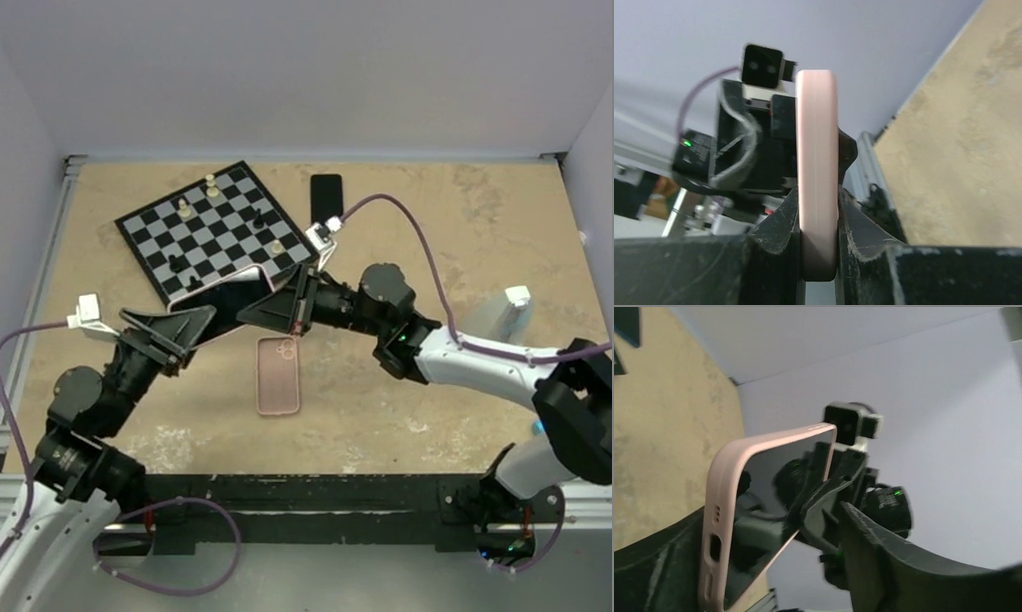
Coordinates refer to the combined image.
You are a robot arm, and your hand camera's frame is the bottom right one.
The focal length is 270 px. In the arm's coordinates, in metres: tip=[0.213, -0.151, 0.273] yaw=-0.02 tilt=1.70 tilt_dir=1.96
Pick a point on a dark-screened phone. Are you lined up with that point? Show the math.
Dark-screened phone: pixel (782, 491)
Spot straight below the gripper: (779, 506)
Error right in the image ~ -0.006 m
Error up in the image ~ 0.005 m
Image right, in the arm's axes = (cos(yaw), sin(yaw)) = (cos(-0.02), sin(-0.02)) = (1.000, -0.020)
Image up, in the arm's axes = (-sin(yaw), cos(yaw)) = (0.020, 1.000)
Move = error right * image right + error up * image up = -0.006 * (1.000, -0.020) + 0.005 * (0.020, 1.000) = (-0.006, 0.005) m
New position = tip + move = (0.213, -0.151) + (-0.006, 0.005) = (0.207, -0.146) m
Length of the move = sqrt((-0.006)**2 + 0.005**2) = 0.008 m
Lined up (within 0.02 m)? 0.008 < 0.02, so yes
